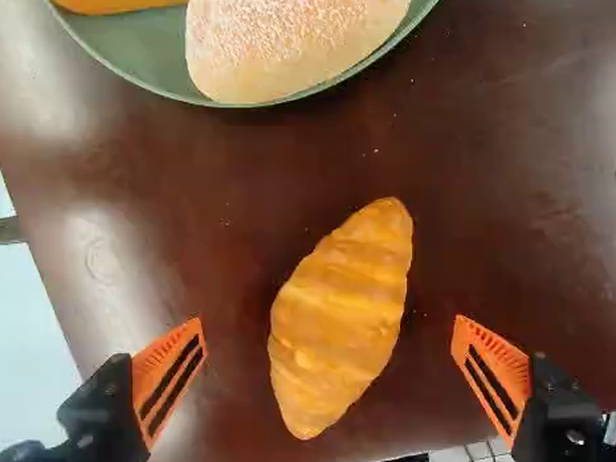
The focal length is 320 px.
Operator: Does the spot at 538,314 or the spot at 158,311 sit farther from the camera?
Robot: spot at 158,311
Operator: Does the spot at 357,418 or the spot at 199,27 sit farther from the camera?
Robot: spot at 357,418
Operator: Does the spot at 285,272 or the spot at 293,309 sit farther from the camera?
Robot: spot at 285,272
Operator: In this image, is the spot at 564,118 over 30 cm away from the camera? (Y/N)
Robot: N
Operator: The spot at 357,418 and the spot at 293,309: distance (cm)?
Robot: 9.7
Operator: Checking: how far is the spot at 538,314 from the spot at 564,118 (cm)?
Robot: 10.9
